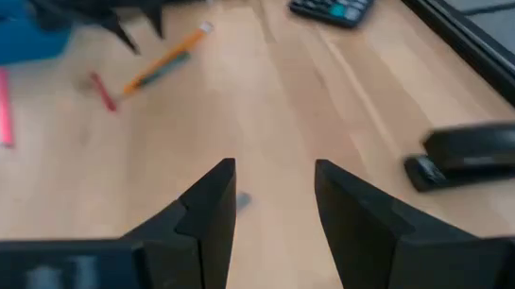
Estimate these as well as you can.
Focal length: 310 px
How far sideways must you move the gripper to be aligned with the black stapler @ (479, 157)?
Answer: It comes to 17.7cm right.
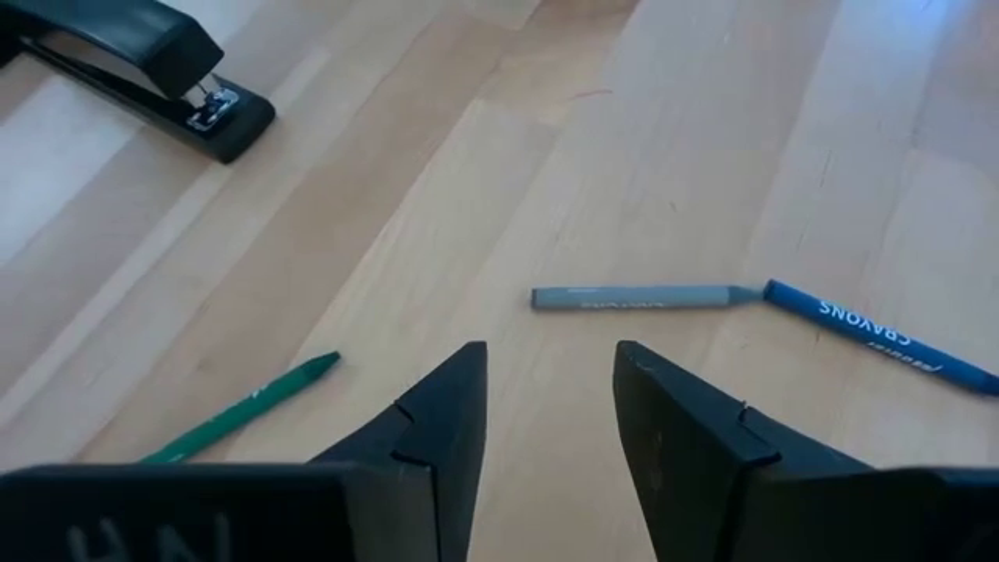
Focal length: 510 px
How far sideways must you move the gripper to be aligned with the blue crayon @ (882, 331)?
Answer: It comes to 13.0cm right.
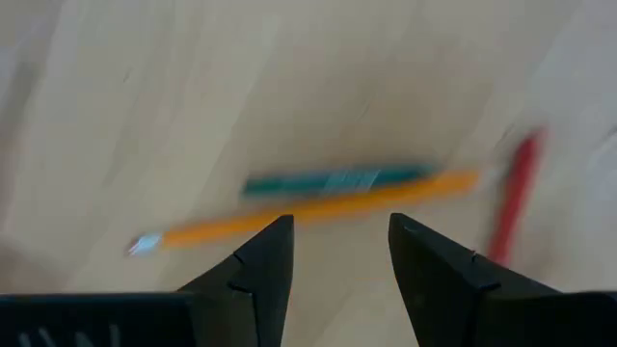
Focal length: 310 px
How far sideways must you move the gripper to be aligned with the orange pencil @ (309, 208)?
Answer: It comes to 1.1cm left.
